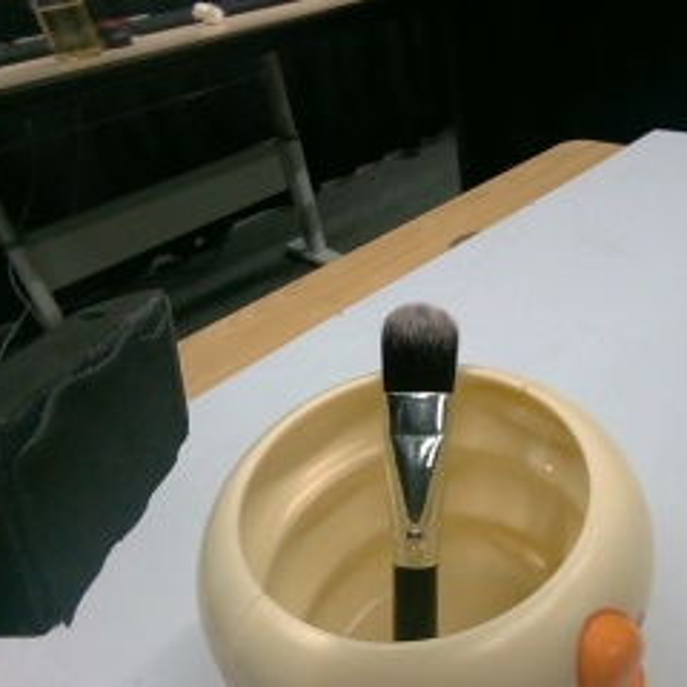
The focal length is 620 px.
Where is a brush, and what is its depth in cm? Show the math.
Pixel: (416, 330)
Endpoints: (387, 472), (445, 472)
Size in the image = 445 - 387 = 58 px
Physical size ≈ 1.5 cm
Depth = focal length × physical size / size in the image = 620 × 1.5 / 58 = 16.0 cm
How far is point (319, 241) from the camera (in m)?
1.889
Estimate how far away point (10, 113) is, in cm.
85.0
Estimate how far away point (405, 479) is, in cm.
16.1
